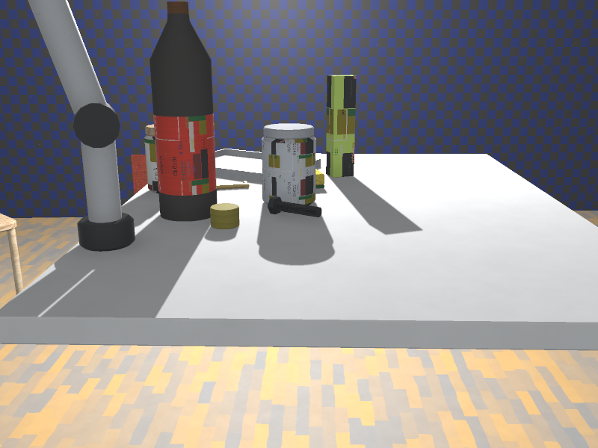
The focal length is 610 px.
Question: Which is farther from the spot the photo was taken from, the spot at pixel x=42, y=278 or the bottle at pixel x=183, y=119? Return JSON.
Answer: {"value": "bottle at pixel x=183, y=119"}

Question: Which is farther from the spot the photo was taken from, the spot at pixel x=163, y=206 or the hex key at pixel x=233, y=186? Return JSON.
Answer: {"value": "hex key at pixel x=233, y=186"}

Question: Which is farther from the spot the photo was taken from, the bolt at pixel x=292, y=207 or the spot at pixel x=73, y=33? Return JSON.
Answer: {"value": "bolt at pixel x=292, y=207"}

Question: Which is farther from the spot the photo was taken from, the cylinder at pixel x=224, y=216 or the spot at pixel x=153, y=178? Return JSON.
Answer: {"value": "spot at pixel x=153, y=178"}

